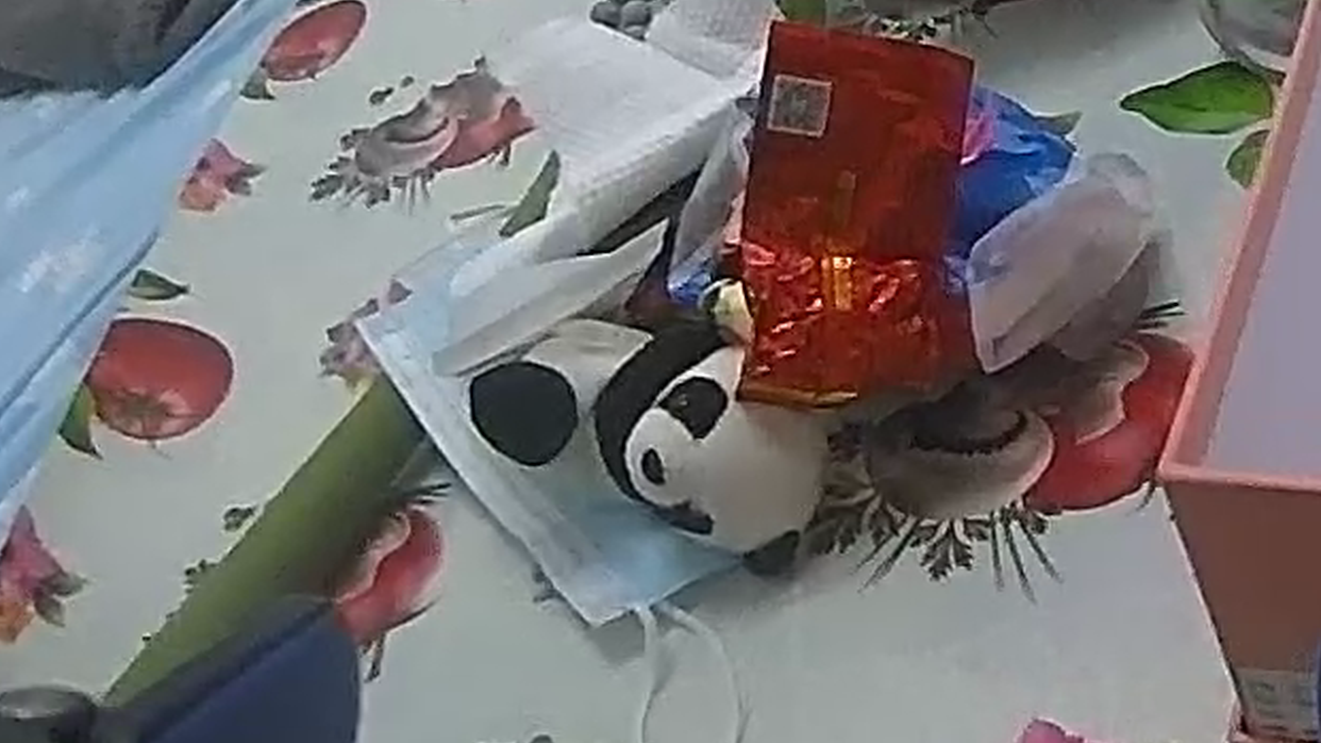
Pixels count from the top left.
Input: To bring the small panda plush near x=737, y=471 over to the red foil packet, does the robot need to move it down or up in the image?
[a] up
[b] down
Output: a
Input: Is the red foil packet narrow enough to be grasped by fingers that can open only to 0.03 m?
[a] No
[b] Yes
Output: a
